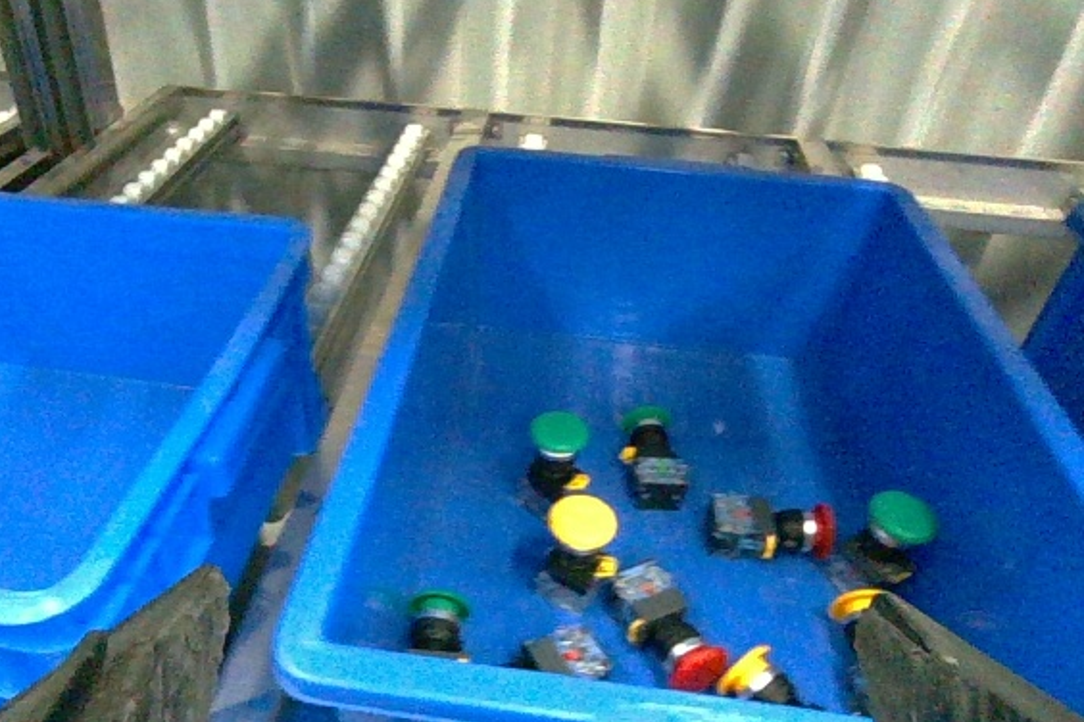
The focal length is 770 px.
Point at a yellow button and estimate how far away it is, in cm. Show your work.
Pixel: (581, 521)
Edge pixels: (559, 499), (604, 544)
Size in pixels = √((604 − 559)² + (544 − 499)²) = 64 px
Physical size ≈ 4.1 cm
Distance = focal length × physical size ÷ size in pixels = 770 × 4.1 ÷ 64 = 49.3 cm
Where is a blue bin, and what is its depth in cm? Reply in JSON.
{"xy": [829, 361], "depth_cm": 64.8}
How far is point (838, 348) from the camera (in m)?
0.63
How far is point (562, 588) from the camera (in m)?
0.48
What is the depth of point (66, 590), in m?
0.29
